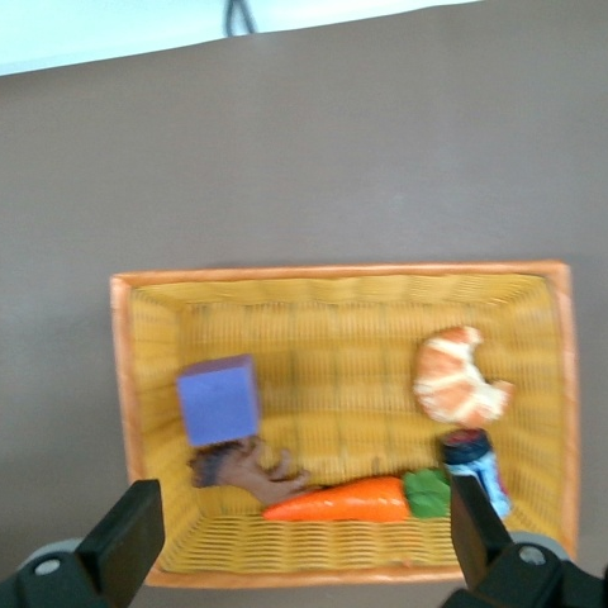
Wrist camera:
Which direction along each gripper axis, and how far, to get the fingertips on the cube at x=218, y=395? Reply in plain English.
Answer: In the end effector's own frame, reaching the cube at x=218, y=395 takes a move of 3.7 inches left, 1.9 inches down and 10.3 inches forward.
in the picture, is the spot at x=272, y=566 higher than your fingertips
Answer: No.
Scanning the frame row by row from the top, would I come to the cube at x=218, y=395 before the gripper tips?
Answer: Yes.
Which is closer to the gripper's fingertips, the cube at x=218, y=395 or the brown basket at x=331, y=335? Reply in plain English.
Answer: Given the cube at x=218, y=395 and the brown basket, the closer one to the gripper is the cube.
